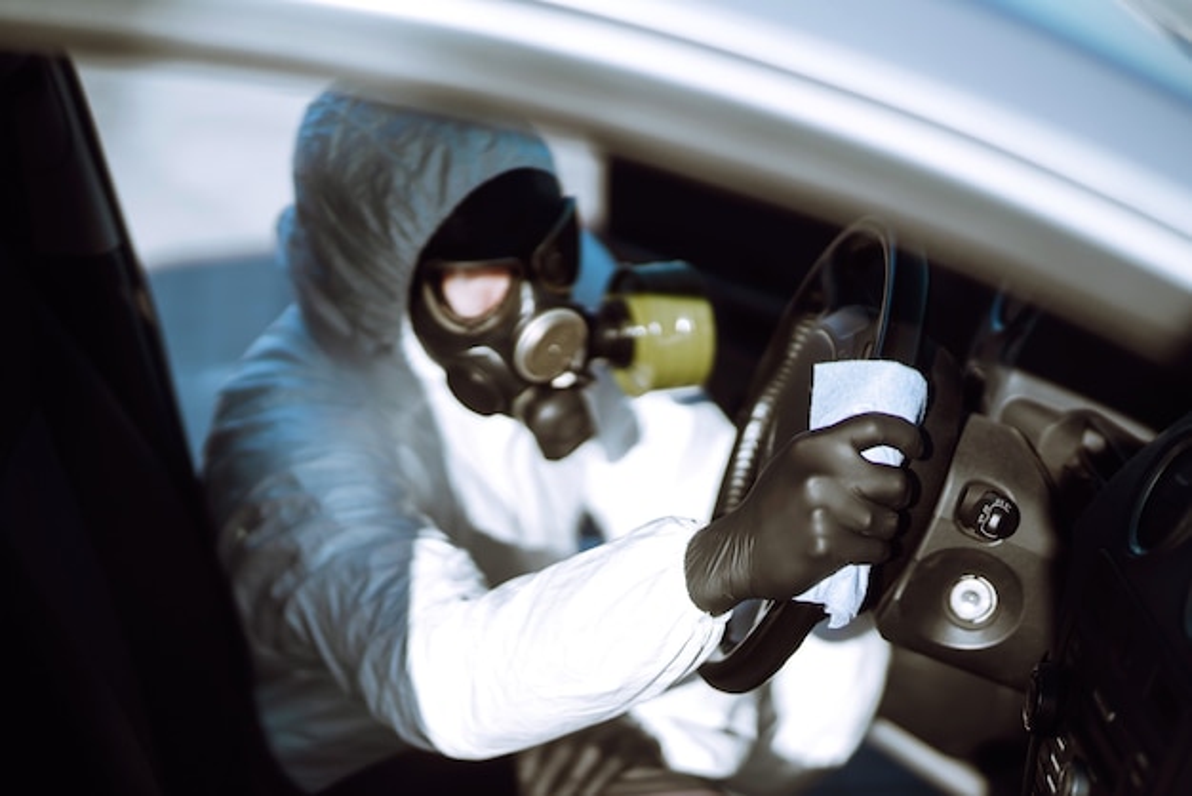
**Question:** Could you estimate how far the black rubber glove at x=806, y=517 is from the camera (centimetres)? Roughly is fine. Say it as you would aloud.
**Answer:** One hundred forty-one centimetres.

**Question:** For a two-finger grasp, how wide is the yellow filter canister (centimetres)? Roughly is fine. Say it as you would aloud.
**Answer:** Ten centimetres.

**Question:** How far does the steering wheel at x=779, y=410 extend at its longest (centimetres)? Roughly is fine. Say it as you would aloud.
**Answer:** Thirty-five centimetres.

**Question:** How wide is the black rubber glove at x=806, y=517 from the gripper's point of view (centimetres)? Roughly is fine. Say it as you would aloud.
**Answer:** Eight centimetres.

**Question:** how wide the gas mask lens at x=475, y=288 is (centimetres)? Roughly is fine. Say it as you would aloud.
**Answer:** Seven centimetres.

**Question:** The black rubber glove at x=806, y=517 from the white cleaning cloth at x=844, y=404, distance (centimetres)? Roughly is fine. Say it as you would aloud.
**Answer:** Eight centimetres.

